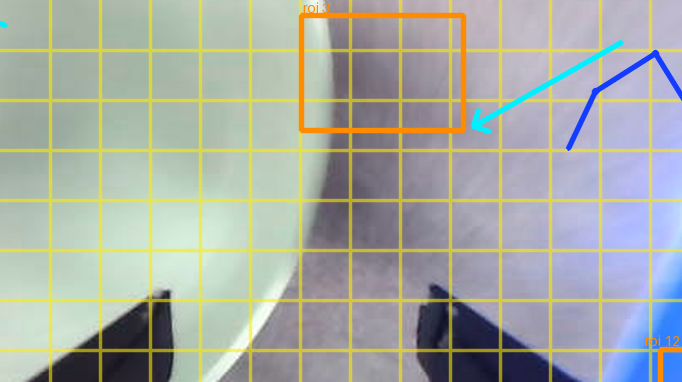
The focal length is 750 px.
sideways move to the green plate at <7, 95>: 0.076 m to the left.
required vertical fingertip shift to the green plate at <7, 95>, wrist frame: 0.019 m up.
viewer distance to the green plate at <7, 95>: 0.198 m.
